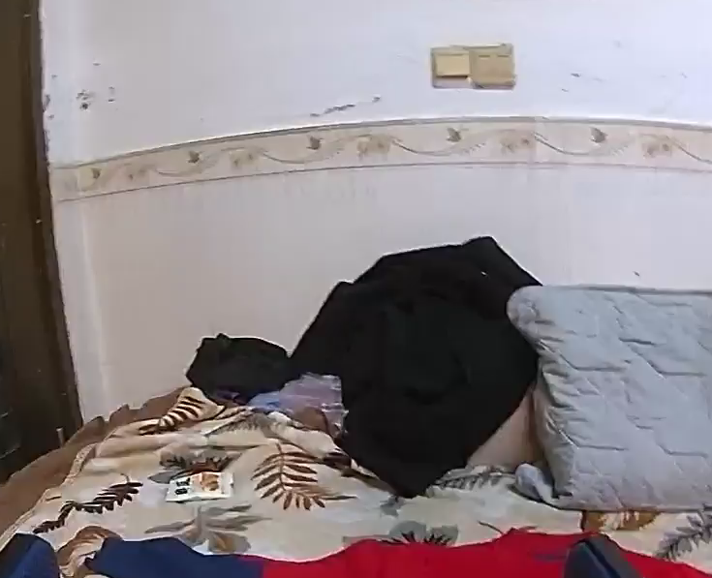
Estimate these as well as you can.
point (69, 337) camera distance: 1422 mm
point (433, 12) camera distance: 1160 mm
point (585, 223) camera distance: 1154 mm
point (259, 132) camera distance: 1300 mm
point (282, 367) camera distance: 1229 mm
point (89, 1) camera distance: 1339 mm
